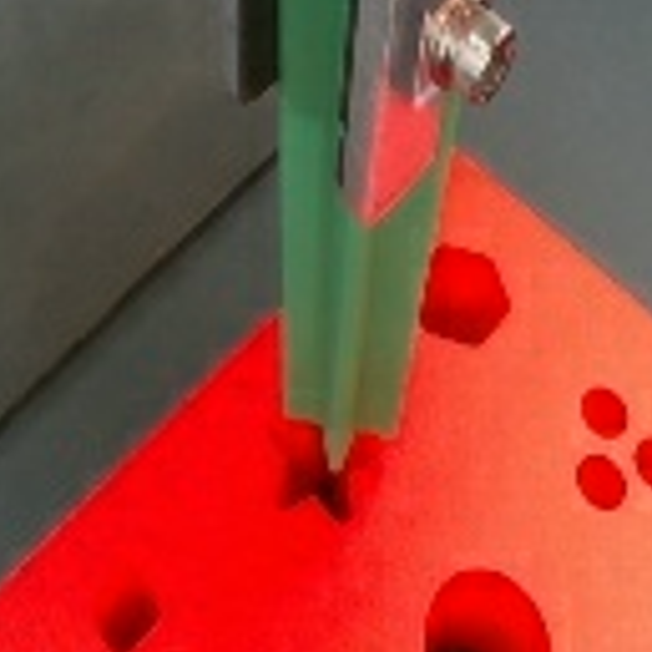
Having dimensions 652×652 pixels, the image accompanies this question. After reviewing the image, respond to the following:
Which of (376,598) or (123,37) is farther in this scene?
(123,37)

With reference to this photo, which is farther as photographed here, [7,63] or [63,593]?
[7,63]

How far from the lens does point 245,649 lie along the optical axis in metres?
0.229

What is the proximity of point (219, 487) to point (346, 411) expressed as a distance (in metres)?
0.063

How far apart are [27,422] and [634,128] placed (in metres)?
0.306

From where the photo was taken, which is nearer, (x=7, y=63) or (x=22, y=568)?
(x=22, y=568)

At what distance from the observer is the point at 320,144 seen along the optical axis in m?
0.156

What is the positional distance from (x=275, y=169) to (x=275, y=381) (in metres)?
0.133

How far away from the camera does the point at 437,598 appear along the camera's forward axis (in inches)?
9.55

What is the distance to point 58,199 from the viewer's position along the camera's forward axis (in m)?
0.319

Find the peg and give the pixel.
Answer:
[351, 229]

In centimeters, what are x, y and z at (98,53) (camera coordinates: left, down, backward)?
(9.7, -8.7, -32.7)

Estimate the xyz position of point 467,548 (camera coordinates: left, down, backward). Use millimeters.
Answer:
(-42, 50, -245)

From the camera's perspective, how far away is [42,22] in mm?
314

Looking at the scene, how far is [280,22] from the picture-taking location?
138mm

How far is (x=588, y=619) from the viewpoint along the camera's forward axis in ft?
0.775

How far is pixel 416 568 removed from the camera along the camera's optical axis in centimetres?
24.1

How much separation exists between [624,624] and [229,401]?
13.0cm
